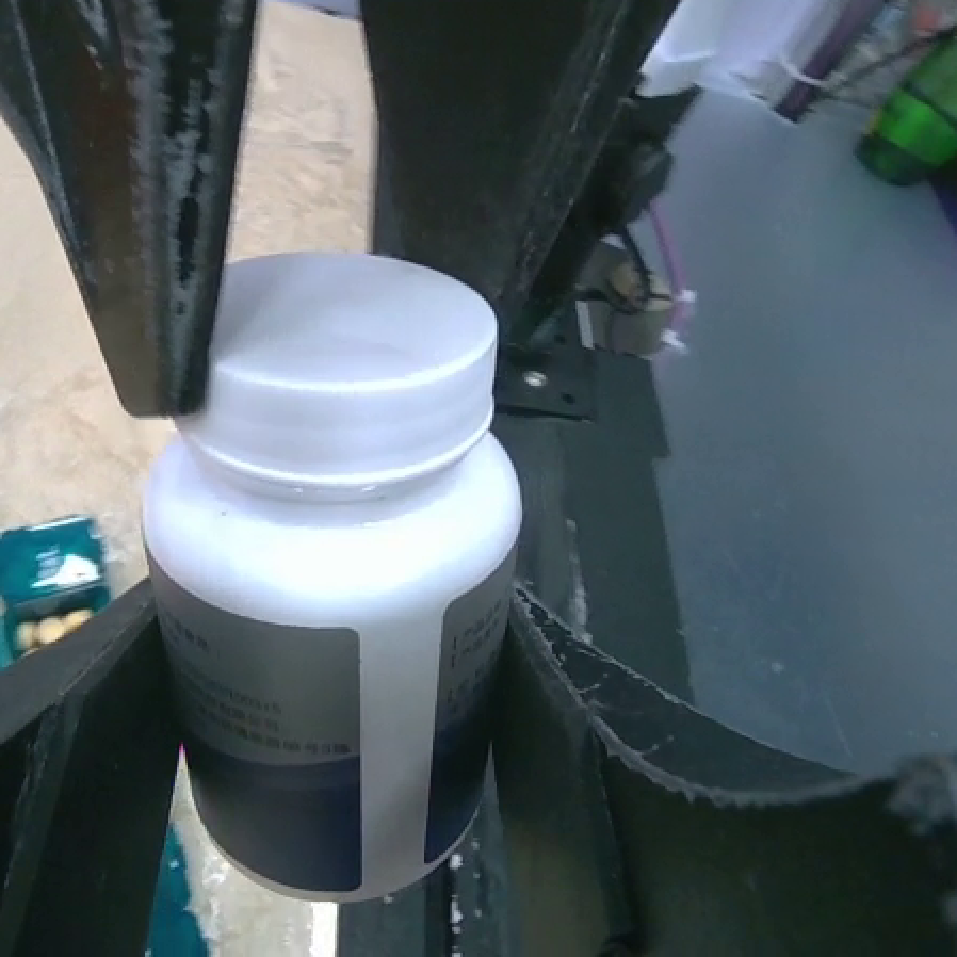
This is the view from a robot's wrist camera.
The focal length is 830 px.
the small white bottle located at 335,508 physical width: 4.6 cm
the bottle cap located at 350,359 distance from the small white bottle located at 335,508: 1.6 cm
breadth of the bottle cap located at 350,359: 3.1 cm
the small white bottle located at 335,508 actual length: 9.3 cm
